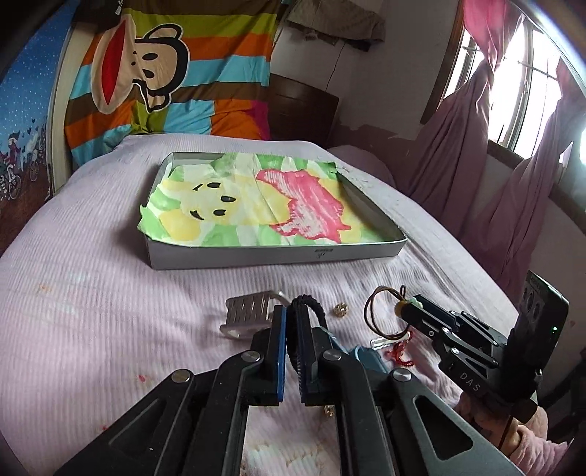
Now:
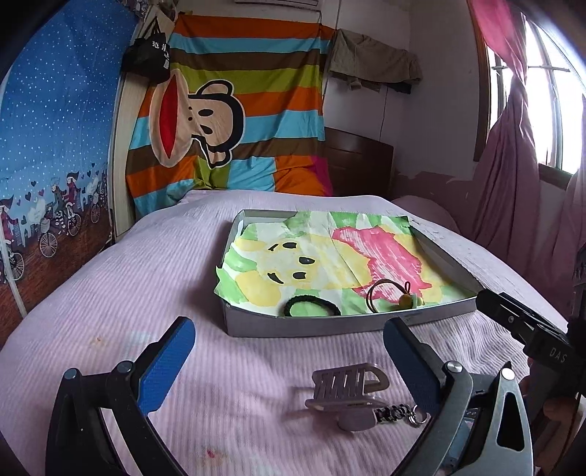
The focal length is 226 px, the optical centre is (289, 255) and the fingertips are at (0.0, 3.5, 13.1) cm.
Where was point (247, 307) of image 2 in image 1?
[168, 241]
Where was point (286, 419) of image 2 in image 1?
[205, 344]
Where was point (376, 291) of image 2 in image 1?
[292, 228]
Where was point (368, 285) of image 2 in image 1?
[285, 223]
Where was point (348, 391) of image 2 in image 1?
[254, 316]
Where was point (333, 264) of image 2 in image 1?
[254, 202]
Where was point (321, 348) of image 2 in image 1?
[236, 279]
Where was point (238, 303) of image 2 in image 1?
[160, 238]
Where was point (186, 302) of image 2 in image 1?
[115, 241]
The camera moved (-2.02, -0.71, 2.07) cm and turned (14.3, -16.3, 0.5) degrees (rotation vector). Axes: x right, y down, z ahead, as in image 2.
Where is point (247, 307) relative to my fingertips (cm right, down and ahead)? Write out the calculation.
Match in image 1: (168, 241)
Lens distortion: too large to triangulate
Depth by eye ~ 20.9 cm
Right of the camera ~ -4.0 cm
Down from the camera ~ 5.0 cm
From the fingertips = (right, down, depth) - fingertips = (-4.0, 5.0, 20.9) - (0.0, 3.5, 13.1) = (-4.0, 1.5, 7.8) cm
Would closing now pinch that exact spot? no
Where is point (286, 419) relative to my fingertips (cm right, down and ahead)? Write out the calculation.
Match in image 1: (205, 344)
Lens distortion: too large to triangulate
Depth by eye ~ 13.6 cm
Right of the camera ~ -0.2 cm
Down from the camera ~ 12.3 cm
From the fingertips = (right, down, depth) - fingertips = (-0.2, 12.3, 13.6) - (0.0, 3.5, 13.1) = (-0.2, 8.8, 0.5) cm
Would closing now pinch that exact spot? no
